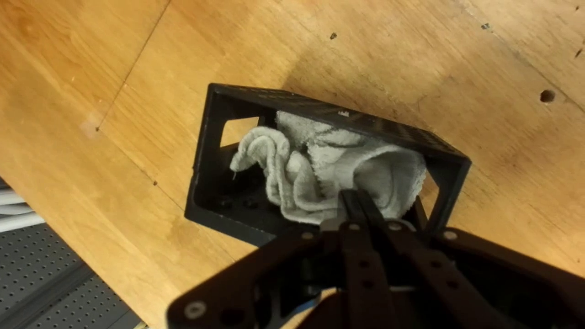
I need to know which of the towel near [329, 169] and the surface at [127, 61] is farther from the camera. Answer: surface at [127, 61]
Distance of the surface at [497, 236] from the lens, in meters? Number only. Answer: 0.277
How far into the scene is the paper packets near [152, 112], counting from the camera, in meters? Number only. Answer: not found
Checking: how far is the surface at [199, 265] from my camera right now, in meters? Number only. Answer: 0.360
